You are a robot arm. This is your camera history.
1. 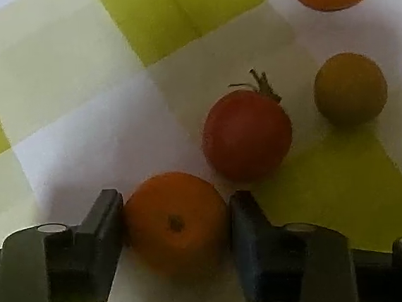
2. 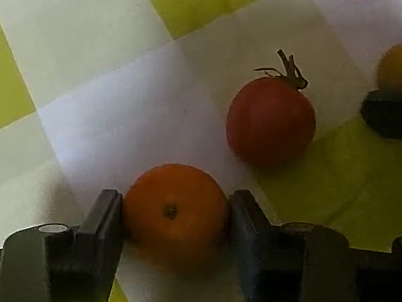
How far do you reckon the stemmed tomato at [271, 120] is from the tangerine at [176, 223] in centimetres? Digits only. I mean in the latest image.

4.3

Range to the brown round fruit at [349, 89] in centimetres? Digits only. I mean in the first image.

16.4

